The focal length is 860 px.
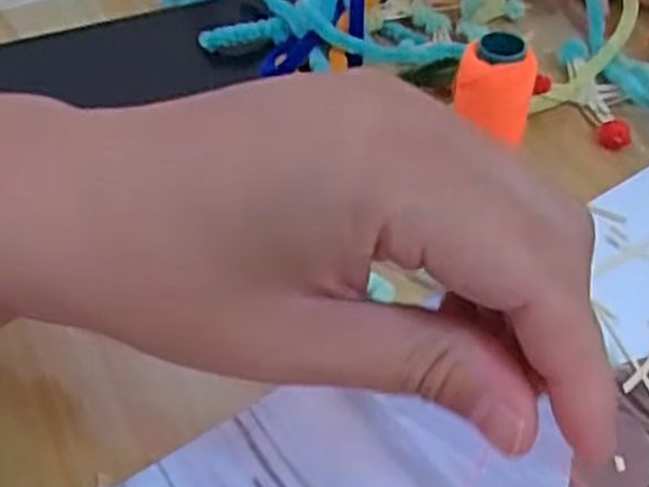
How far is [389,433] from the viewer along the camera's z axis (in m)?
0.279

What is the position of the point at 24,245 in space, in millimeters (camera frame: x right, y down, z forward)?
(-62, 1, 179)

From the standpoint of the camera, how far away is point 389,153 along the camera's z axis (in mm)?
160

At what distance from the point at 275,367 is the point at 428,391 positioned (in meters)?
0.033

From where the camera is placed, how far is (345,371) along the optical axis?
179 mm

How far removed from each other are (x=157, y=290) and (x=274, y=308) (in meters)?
0.024

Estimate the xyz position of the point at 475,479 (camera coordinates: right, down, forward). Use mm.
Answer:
(48, 76, 270)

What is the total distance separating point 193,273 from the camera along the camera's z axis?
0.165 m

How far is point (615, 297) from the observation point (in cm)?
31.8

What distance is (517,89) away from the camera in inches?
13.55

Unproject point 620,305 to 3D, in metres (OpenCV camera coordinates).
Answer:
(0.109, 0.023, 0.315)

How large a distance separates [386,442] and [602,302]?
0.333 feet

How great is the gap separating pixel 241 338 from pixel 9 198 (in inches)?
2.21

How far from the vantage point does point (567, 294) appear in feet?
0.524

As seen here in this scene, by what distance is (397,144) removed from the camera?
160 millimetres

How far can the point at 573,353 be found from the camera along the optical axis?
0.537ft
